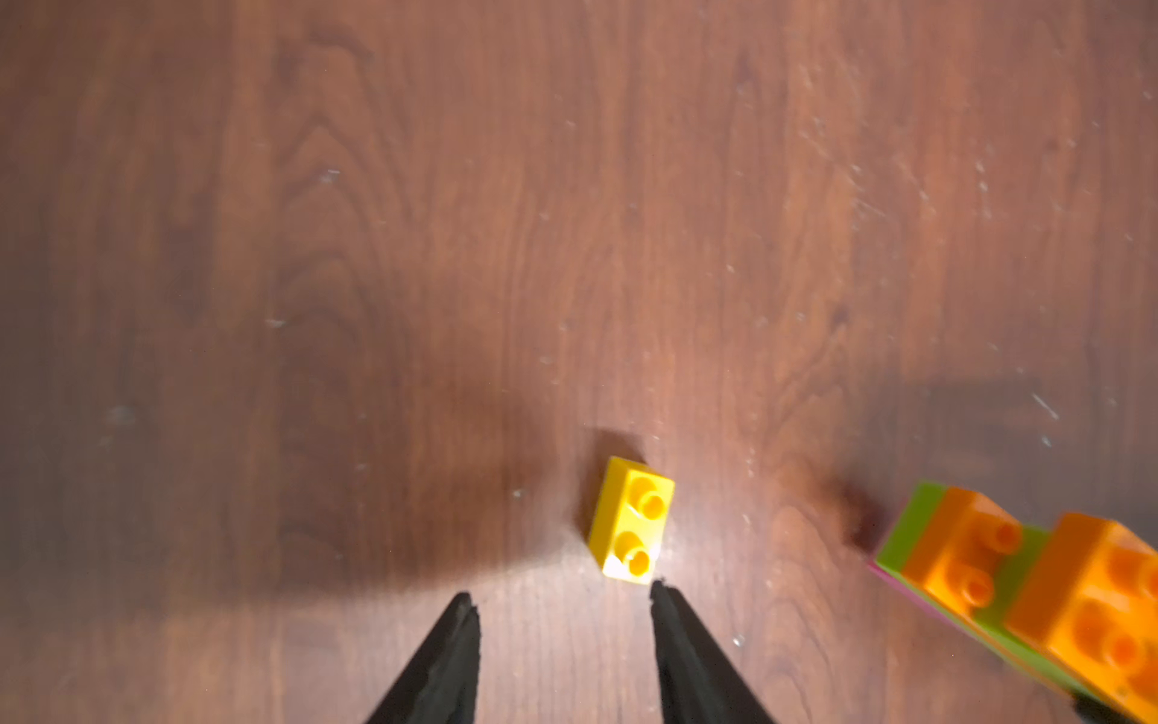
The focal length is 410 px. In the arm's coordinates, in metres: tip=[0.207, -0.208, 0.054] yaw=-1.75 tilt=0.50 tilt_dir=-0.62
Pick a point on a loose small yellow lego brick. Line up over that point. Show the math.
Loose small yellow lego brick: at (631, 520)
Where the gripper would land: (541, 530)
Gap right in the image ≈ 0.025 m
Gap up in the image ≈ 0.008 m
Image right, in the arm's axes = (cos(yaw), sin(yaw)) = (cos(-1.75), sin(-1.75)) = (-0.178, -0.984)
Image up, in the arm's axes = (-sin(yaw), cos(yaw)) = (0.984, -0.178)
Move = gap right × image right + gap up × image up = 0.025 × (-0.178, -0.984) + 0.008 × (0.984, -0.178) = (0.003, -0.026) m
New position = tip + move = (0.207, -0.208) + (0.003, -0.026) = (0.210, -0.234) m
Length of the move = √(0.003² + (-0.026)²) = 0.026 m
Already lined up (within 0.02 m)? 0.026 ≥ 0.02, so no
